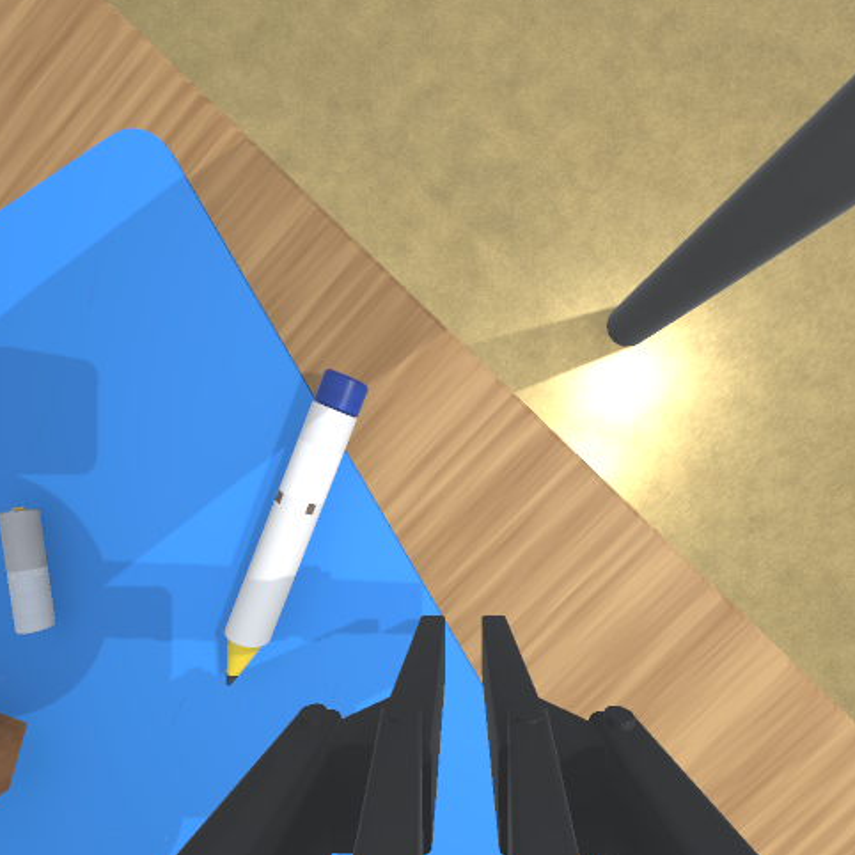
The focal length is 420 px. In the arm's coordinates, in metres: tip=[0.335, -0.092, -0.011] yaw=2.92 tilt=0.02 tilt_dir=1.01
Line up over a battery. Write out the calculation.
Battery: at (27, 570)
Where the gripper would land: (463, 606)
Error right in the picture ~ -0.157 m
Error up in the picture ~ 0.017 m
Picture right, in the arm's axes = (cos(yaw), sin(yaw)) = (cos(2.92), sin(2.92)) = (-0.976, 0.220)
Picture up, in the arm's axes = (-sin(yaw), cos(yaw)) = (-0.220, -0.976)
Move = error right * picture right + error up * picture up = -0.157 * (-0.976, 0.220) + 0.017 * (-0.220, -0.976) = (0.149, -0.051) m
Goal = tip + move = (0.335, -0.092) + (0.149, -0.051) = (0.484, -0.143) m
Length of the move = sqrt(0.149**2 + (-0.051)**2) = 0.157 m
Lined up already (within 0.02 m)? 0.157 >= 0.02, so no
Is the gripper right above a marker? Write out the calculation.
Marker: at (293, 517)
Where the gripper would land: (463, 606)
Error right in the picture ~ -0.056 m
Error up in the picture ~ 0.036 m
Picture right, in the arm's axes = (cos(yaw), sin(yaw)) = (cos(2.92), sin(2.92)) = (-0.976, 0.220)
Picture up, in the arm's axes = (-sin(yaw), cos(yaw)) = (-0.220, -0.976)
Move = error right * picture right + error up * picture up = -0.056 * (-0.976, 0.220) + 0.036 * (-0.220, -0.976) = (0.047, -0.047) m
Goal = tip + move = (0.335, -0.092) + (0.047, -0.047) = (0.382, -0.139) m
Length of the move = sqrt(0.047**2 + (-0.047)**2) = 0.066 m
Lined up (within 0.02 m)? 0.066 >= 0.02, so no
